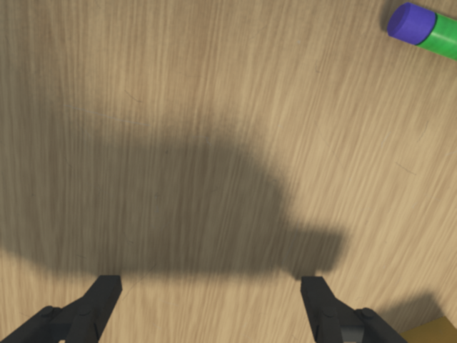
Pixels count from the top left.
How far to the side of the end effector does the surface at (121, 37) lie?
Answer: 31 mm left
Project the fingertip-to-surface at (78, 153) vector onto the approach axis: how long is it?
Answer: ~7 mm
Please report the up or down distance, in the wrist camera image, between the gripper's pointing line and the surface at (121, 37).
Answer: 106 mm up
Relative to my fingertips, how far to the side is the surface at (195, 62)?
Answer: 4 mm left
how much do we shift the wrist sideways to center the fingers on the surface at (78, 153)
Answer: 55 mm left
